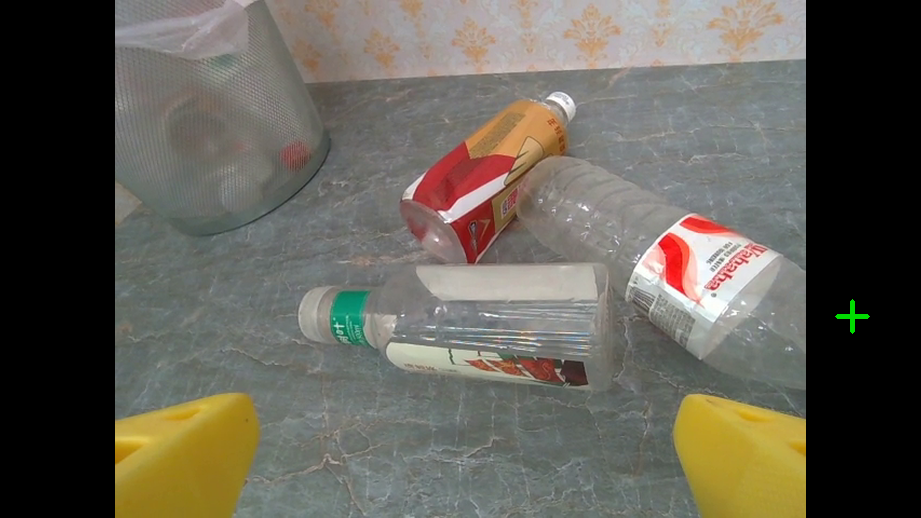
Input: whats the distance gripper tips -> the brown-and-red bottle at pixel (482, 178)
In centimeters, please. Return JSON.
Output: {"value_cm": 22.6}
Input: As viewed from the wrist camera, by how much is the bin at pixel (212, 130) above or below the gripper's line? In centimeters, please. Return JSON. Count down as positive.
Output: {"down_cm": -1.0}
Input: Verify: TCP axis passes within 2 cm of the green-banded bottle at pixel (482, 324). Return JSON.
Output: {"value": false}
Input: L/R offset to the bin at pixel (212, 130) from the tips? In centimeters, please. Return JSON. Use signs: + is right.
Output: {"right_cm": -22.6}
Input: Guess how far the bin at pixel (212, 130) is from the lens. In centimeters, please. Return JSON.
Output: {"value_cm": 37.5}
